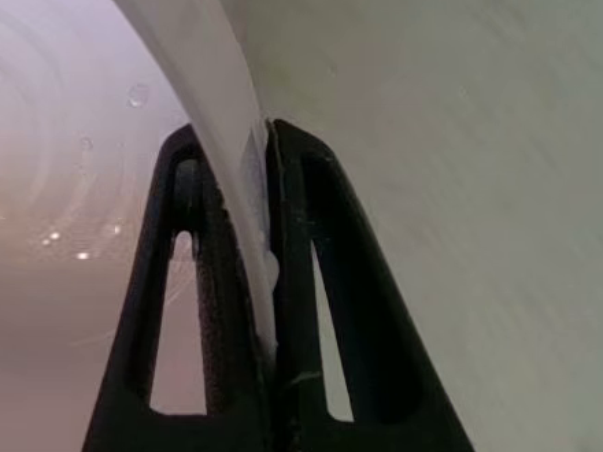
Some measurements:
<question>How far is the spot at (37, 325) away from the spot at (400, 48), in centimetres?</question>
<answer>About 26.2 centimetres.</answer>
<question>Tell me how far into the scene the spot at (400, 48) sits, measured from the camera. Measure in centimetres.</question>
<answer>About 41.2 centimetres.</answer>
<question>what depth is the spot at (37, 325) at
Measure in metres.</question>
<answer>About 0.196 metres.</answer>
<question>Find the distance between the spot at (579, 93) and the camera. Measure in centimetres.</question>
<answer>About 40.9 centimetres.</answer>
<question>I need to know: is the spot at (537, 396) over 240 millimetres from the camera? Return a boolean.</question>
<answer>True</answer>
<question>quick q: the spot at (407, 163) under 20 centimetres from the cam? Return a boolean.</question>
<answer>False</answer>
